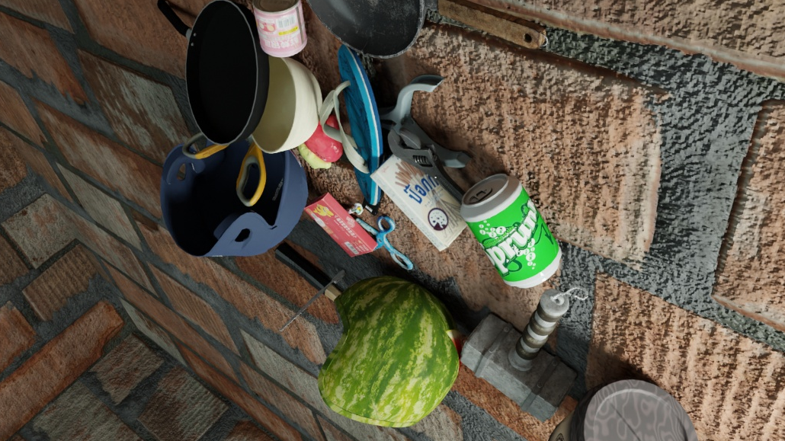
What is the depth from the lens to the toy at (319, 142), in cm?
112.8
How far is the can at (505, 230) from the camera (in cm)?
92.2
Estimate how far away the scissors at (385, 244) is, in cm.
124.2
